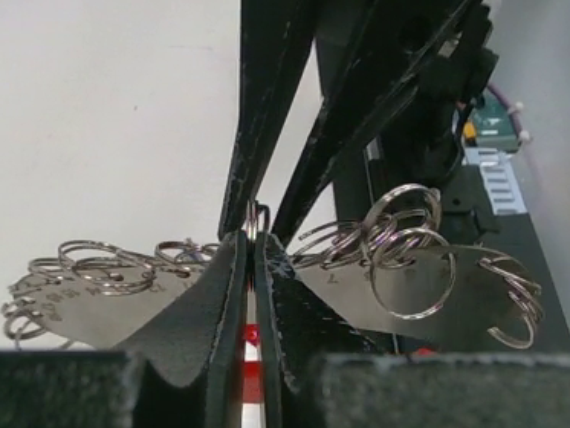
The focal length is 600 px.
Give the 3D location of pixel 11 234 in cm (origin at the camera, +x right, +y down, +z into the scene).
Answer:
(-22.6, 1.7, 48.6)

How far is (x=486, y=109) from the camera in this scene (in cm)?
58.0

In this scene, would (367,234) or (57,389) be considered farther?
(367,234)

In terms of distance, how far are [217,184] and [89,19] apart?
0.266 m

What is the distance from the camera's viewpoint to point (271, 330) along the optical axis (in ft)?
0.288

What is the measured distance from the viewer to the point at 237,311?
97 mm

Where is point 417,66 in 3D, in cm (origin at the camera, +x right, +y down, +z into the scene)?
(3.3, -3.6, 14.8)

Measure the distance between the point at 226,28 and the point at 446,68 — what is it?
0.899 ft

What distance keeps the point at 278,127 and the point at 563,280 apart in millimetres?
401

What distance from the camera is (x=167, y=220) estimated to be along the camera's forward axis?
50.1 centimetres

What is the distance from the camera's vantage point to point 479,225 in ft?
1.668

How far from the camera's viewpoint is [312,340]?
0.274ft

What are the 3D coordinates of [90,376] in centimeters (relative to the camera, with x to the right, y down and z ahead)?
(-1.1, 0.9, 3.3)

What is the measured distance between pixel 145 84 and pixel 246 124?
17.72 inches

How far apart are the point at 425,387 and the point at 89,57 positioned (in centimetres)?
62.8

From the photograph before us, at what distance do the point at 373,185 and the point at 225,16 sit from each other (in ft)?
0.870

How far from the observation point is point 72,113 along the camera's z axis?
559 mm

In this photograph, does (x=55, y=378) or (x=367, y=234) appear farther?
(x=367, y=234)

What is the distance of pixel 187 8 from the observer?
2.126ft

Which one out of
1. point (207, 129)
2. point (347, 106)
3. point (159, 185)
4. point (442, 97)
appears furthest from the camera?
point (207, 129)

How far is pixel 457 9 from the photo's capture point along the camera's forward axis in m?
0.133

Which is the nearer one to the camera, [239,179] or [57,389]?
[57,389]

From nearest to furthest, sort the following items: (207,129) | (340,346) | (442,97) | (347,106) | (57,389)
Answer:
(57,389), (340,346), (347,106), (442,97), (207,129)
